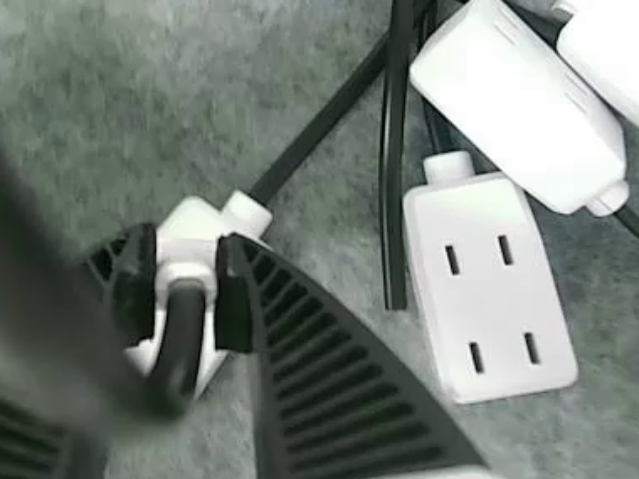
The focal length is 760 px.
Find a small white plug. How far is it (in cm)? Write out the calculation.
Position in the image: (490, 76)
Endpoints: (490, 157), (573, 74)
Span in the image = sqrt((573 - 490)^2 + (157 - 74)^2) = 117 px
Physical span ≈ 2.6 cm
Distance = focal length * physical span / span in the image = 760 * 2.6 / 117 = 16.9 cm
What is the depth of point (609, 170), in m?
0.162
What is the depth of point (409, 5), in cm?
17.9
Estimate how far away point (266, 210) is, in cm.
19.1
